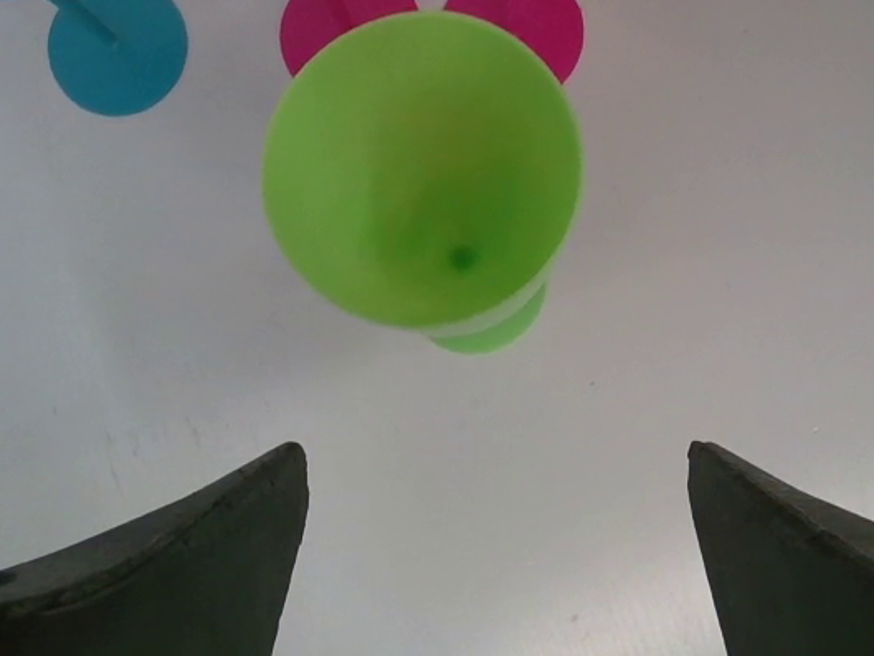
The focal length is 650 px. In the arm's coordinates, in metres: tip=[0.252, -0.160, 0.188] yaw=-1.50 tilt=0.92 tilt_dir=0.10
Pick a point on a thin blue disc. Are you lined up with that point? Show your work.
Thin blue disc: pixel (121, 80)
Where the gripper would land if lowered vertically: (515, 429)
Gap right in the image ≈ -0.207 m
Gap up in the image ≈ 0.186 m
Image right, in the arm's axes = (cos(yaw), sin(yaw)) = (cos(-1.50), sin(-1.50)) = (0.071, -0.997)
Image up, in the arm's axes = (-sin(yaw), cos(yaw)) = (0.997, 0.071)
Move = gap right × image right + gap up × image up = -0.207 × (0.071, -0.997) + 0.186 × (0.997, 0.071) = (0.171, 0.220) m
Target = tip + move = (0.252, -0.160) + (0.171, 0.220) = (0.423, 0.060) m
Length of the move = √(0.171² + 0.220²) = 0.279 m
Lined up (within 0.02 m)? 0.279 ≥ 0.02, so no
